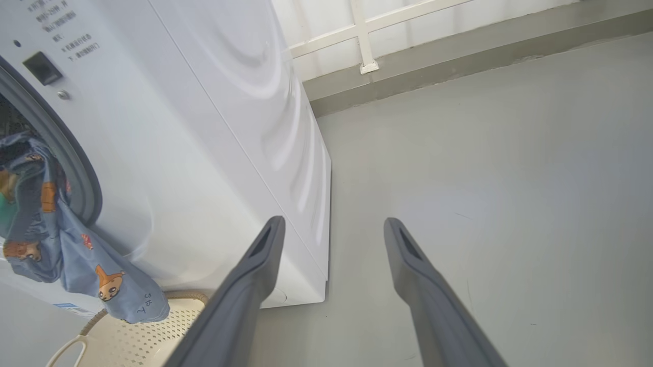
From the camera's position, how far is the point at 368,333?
0.37 metres

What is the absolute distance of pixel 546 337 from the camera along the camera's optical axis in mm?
293

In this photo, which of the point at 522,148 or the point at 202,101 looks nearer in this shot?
the point at 202,101

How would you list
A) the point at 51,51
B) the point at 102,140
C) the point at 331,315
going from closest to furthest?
the point at 51,51, the point at 102,140, the point at 331,315

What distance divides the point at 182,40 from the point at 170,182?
12.4cm

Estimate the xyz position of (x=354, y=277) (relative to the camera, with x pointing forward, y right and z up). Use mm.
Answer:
(443, 48, -168)

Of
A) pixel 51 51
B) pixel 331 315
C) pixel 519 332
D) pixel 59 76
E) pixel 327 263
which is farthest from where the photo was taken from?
pixel 327 263

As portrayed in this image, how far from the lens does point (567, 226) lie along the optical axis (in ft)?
1.23

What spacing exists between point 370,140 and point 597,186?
47.3cm

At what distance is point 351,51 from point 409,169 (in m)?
0.56

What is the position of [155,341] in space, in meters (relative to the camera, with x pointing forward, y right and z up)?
(0.483, -0.340, -0.315)

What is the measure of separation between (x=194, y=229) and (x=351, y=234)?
309mm

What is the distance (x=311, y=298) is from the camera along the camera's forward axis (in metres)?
0.40

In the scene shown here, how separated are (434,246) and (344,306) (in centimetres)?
18.3

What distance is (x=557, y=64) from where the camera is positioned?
672 millimetres

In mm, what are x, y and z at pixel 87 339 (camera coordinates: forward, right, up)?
(404, -410, -269)

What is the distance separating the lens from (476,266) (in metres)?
0.38

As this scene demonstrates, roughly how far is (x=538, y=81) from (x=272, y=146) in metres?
0.74

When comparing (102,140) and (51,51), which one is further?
(102,140)

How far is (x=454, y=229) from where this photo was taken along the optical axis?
1.445 feet

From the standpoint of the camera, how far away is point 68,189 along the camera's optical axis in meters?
0.28

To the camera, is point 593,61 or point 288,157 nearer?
point 288,157

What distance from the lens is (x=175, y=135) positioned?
0.642 ft
